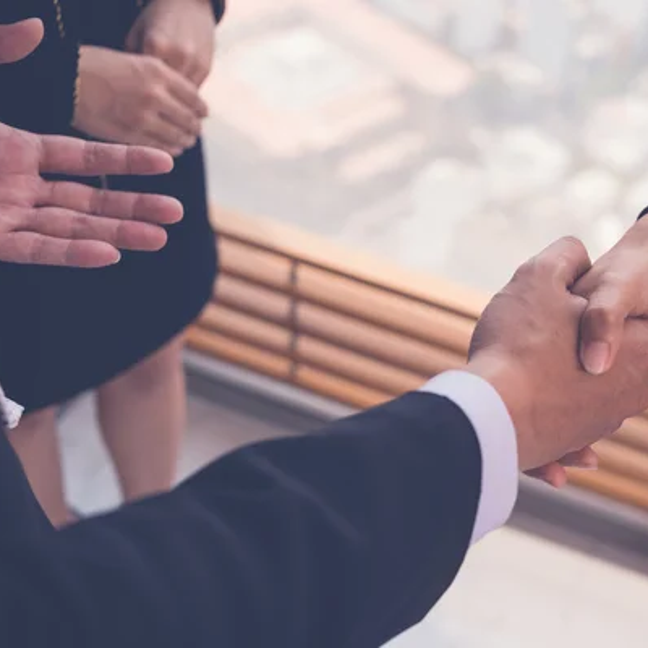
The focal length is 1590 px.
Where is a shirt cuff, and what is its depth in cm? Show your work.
Pixel: (488, 443)
Edge pixels: (467, 371), (504, 524)
Apparent size = √((504 - 467)² + (524 - 371)²) = 157 px
True size ≈ 8.0 cm
Depth = focal length · true size / apparent size = 1590 · 8.0 / 157 = 81.0 cm
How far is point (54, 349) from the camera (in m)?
1.107
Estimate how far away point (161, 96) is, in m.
1.075
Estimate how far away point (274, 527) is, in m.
0.731
